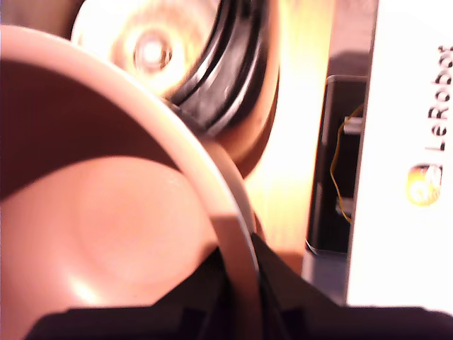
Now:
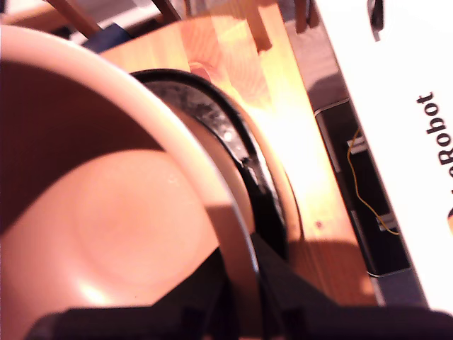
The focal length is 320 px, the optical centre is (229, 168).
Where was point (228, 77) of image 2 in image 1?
out of view
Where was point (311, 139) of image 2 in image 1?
[312, 43]
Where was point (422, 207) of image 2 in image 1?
[383, 144]
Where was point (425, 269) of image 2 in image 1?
[358, 201]
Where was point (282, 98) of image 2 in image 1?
out of view
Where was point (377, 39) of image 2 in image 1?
out of view
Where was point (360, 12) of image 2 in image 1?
out of view
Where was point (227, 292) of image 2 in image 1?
on the gripper
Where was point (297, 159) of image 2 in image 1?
[290, 57]
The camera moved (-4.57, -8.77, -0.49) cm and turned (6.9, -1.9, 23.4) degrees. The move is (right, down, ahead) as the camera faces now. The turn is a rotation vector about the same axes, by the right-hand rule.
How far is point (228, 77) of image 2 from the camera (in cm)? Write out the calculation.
In image 1: out of view, so can't triangulate
Depth by eye ~ 39.3 cm
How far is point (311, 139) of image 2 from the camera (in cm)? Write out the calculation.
In image 1: (312, 43)
Lens distortion: small
Corrected for the turn = (312, 43) rotated by (-6.9, 1.9, -23.4) degrees = (272, 60)
Shift in y = 60 - 139 = -79 px
Pixels from centre = 60 - 168 = -108 px
Depth = (focal length * move down - pixels from centre * move ahead) / shift = (320 * (-8.77) - (-108) * (-0.49)) / (-79) = (-2806.4 - 52.92) / (-79) = -2859.32 / (-79) = 36.2 cm
